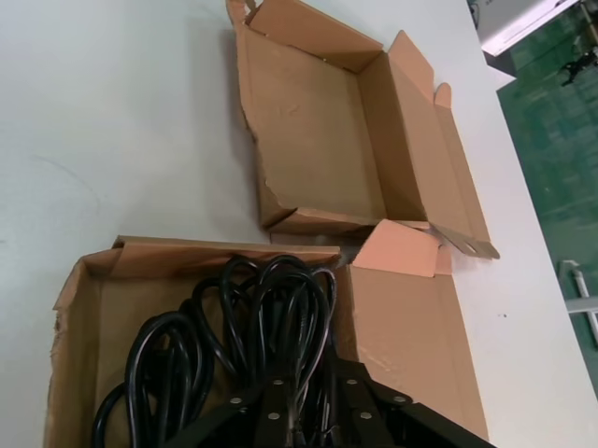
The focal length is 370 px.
- Between the spot at (x=527, y=327) and the spot at (x=417, y=321), which is at greater depth?
a) the spot at (x=527, y=327)
b) the spot at (x=417, y=321)
- a)
- I want to know how far the spot at (x=365, y=99) is from the camera.
a) 47.8cm
b) 22.7cm
c) 10.8cm
d) 100.6cm
- a)
- What is the depth value of the spot at (x=195, y=260)?
a) 17.1cm
b) 38.9cm
c) 58.7cm
d) 25.8cm
- d)
- How far into the scene is the spot at (x=487, y=324), counting from the camera?
a) 48.1cm
b) 22.8cm
- a)
- Estimate the camera's range to the spot at (x=428, y=126).
a) 241.6cm
b) 111.6cm
c) 51.6cm
- c)
